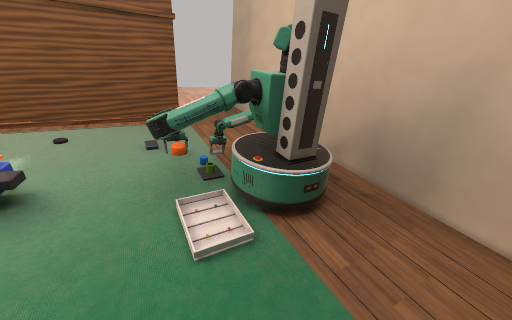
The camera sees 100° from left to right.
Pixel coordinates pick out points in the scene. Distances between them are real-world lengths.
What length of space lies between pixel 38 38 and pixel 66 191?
1497 millimetres

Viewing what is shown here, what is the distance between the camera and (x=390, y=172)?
139.1cm

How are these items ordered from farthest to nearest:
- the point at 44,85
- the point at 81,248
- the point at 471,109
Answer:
the point at 44,85 > the point at 471,109 > the point at 81,248

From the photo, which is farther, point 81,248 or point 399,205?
point 399,205

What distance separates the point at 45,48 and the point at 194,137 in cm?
138.8

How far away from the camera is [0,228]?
89.6cm

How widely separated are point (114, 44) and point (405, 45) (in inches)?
91.24

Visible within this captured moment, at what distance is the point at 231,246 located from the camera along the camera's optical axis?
2.963ft

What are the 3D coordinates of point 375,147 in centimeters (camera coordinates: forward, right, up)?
(145.5, 80.6, 8.4)

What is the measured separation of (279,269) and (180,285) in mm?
361

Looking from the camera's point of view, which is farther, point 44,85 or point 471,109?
point 44,85

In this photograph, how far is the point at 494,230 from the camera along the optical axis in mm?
1007

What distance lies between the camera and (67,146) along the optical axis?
5.357 feet

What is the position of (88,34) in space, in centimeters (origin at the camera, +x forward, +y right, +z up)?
(187.6, -145.7, 109.1)

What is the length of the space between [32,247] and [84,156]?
0.85 metres

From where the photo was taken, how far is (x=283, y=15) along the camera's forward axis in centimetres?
206.7

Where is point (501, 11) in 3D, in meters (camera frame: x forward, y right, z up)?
(0.894, 1.018, 0.616)

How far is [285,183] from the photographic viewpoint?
1.02 meters

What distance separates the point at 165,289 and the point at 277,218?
0.57m

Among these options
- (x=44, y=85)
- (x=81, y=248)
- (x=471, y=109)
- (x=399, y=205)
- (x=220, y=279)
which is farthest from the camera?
(x=44, y=85)

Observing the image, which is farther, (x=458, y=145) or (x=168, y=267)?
(x=458, y=145)

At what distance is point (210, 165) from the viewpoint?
1.44 m

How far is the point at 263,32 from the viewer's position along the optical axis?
2395 millimetres
